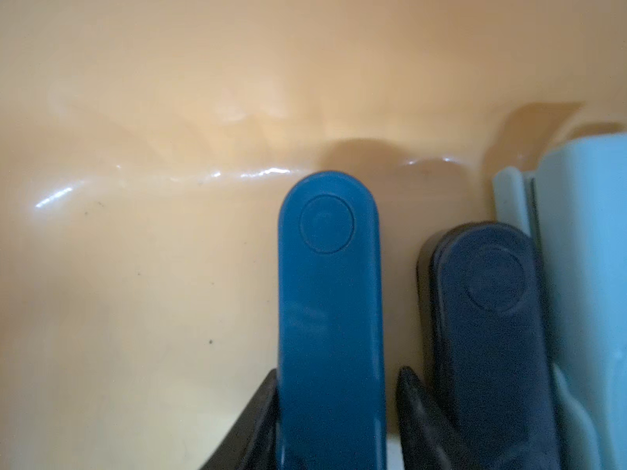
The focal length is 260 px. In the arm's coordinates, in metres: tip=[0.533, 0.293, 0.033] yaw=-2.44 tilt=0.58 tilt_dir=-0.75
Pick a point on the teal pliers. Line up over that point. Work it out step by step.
Teal pliers: at (329, 305)
Where the gripper would land: (344, 383)
Offset right in the image ≈ -0.002 m
Offset up in the image ≈ 0.029 m
Image right, in the arm's axes = (cos(yaw), sin(yaw)) = (cos(-2.44), sin(-2.44)) = (-0.764, -0.645)
Image up, in the arm's axes = (-sin(yaw), cos(yaw)) = (0.645, -0.764)
Move = offset right * image right + offset up * image up = -0.002 * (-0.764, -0.645) + 0.029 * (0.645, -0.764) = (0.020, -0.021) m
Target = tip + move = (0.533, 0.293) + (0.020, -0.021) = (0.553, 0.272) m
Distance to move = sqrt(0.020^2 + (-0.021)^2) = 0.029 m
Lined up to begin with (within 0.02 m)? 0.029 >= 0.02, so no
